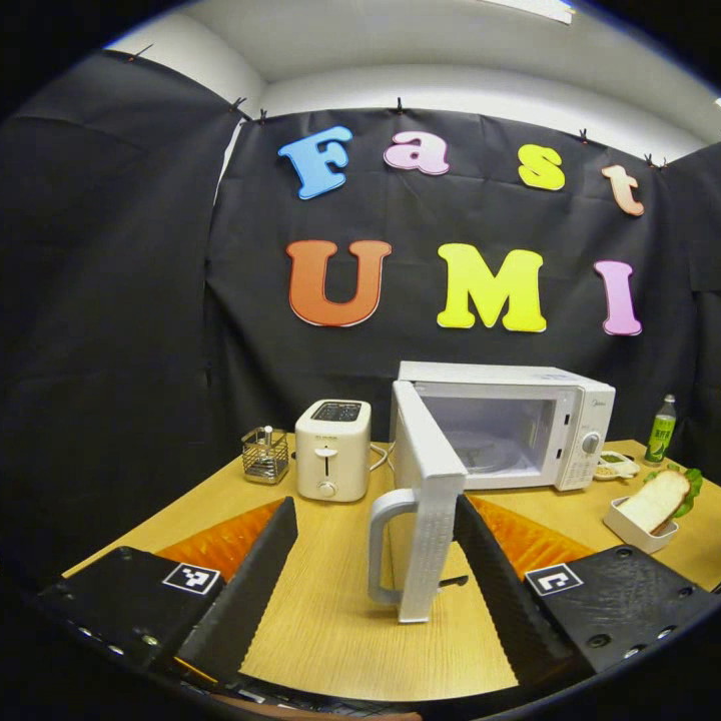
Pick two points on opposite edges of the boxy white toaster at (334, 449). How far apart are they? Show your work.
True size ≈ 11.0 cm
Endpoints: (296, 448), (367, 451)
Size in the image = √((367 - 296)² + (451 - 448)²) = 71 px
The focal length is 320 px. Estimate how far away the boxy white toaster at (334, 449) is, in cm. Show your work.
Distance from the camera = focal length · true size / size in the image = 320 · 11.0 / 71 = 49.6 cm
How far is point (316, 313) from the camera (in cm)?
86.9
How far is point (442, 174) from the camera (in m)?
0.840
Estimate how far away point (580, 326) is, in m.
0.827
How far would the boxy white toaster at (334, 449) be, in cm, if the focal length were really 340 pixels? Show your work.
Distance from the camera = focal length · true size / size in the image = 340 · 11.0 / 71 = 52.7 cm
